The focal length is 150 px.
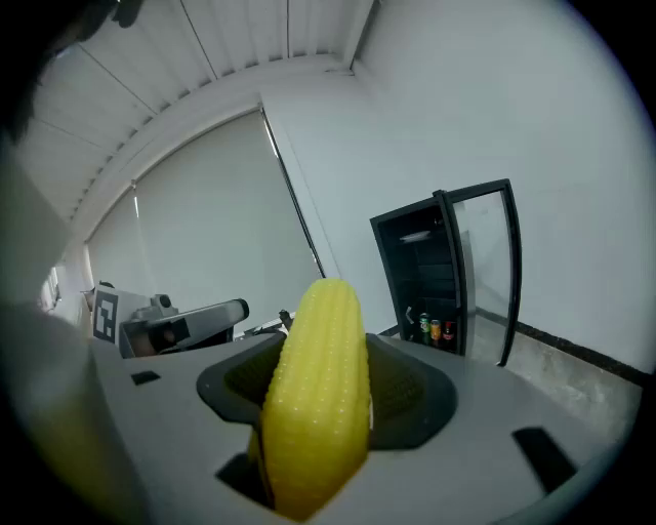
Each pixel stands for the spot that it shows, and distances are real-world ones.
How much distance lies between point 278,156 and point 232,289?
1.322m

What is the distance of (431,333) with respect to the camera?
82.2 cm

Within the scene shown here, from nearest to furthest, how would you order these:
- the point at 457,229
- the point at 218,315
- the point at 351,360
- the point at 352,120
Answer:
the point at 351,360, the point at 218,315, the point at 457,229, the point at 352,120

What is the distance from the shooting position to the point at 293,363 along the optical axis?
0.072 meters

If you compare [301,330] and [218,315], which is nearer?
[301,330]

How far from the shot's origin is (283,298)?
140.0 cm

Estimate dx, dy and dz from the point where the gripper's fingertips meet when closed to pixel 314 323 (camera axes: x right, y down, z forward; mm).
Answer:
(-2, -13, -15)

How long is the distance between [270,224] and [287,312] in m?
0.789

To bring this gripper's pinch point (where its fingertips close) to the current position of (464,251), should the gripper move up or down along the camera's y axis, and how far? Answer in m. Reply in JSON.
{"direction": "up", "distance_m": 0.083}

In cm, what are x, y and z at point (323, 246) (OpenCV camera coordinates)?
(-3.9, -10.0, 115.2)

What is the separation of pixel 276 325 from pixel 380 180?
5.218 feet

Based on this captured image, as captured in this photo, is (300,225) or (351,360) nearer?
(351,360)

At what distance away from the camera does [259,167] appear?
4.034ft

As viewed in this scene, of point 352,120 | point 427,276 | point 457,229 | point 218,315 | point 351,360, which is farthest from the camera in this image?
point 352,120

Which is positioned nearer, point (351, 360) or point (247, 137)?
point (351, 360)

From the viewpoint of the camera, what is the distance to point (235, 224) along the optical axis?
125.8cm

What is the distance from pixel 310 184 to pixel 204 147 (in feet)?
4.106

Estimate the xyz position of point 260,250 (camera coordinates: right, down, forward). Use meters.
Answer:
(-0.608, -0.083, 1.323)

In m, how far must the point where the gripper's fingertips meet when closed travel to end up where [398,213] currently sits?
0.674

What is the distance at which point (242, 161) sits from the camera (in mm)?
1194

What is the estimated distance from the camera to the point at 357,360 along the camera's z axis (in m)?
0.079

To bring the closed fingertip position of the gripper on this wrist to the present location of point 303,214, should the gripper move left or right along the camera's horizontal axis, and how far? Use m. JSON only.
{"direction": "left", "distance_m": 0.176}

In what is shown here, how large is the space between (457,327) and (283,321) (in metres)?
1.226

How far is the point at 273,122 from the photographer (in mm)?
999

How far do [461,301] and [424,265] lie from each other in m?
0.467

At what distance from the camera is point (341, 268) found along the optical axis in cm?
118.7

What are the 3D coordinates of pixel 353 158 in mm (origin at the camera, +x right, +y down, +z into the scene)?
(192, -799, 1086)
